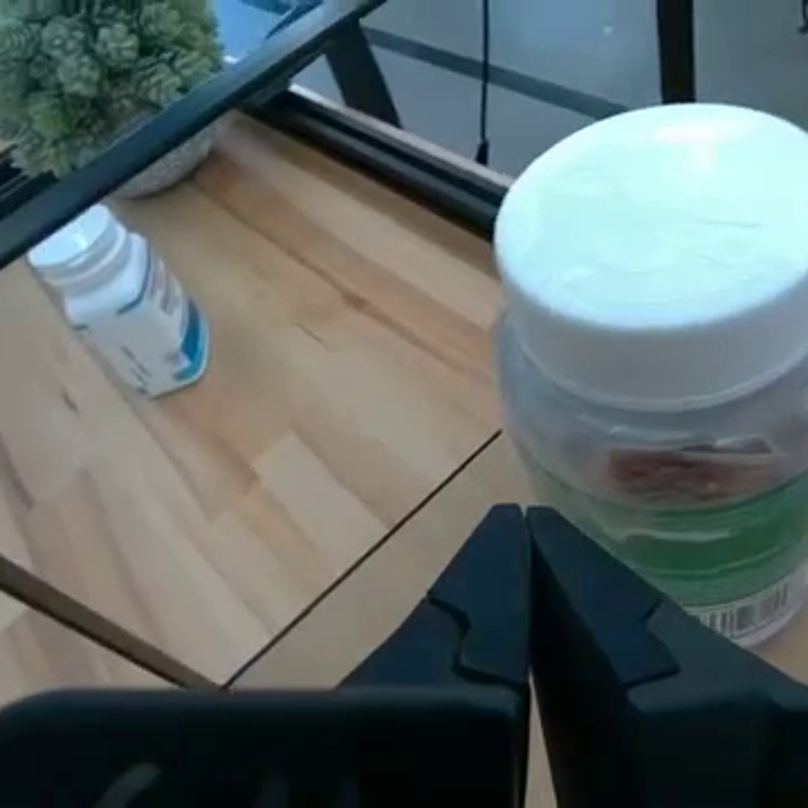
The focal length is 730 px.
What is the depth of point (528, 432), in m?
0.12
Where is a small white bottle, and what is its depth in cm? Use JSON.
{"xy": [131, 310], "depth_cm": 31.8}
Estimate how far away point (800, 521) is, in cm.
12.6
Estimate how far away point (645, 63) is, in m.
1.87
